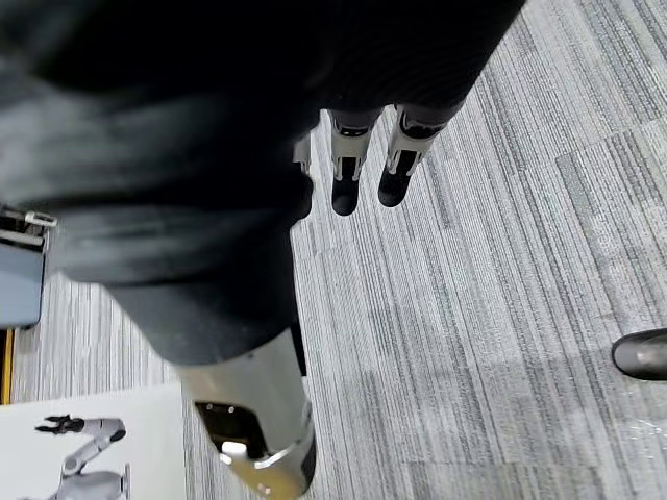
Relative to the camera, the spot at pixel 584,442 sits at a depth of 0.470 m.
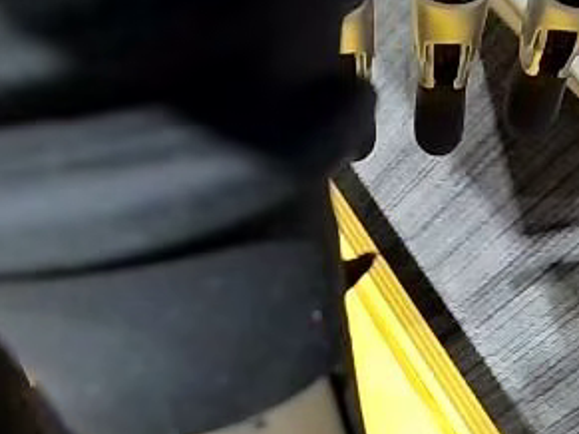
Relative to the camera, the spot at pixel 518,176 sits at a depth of 0.602 m.
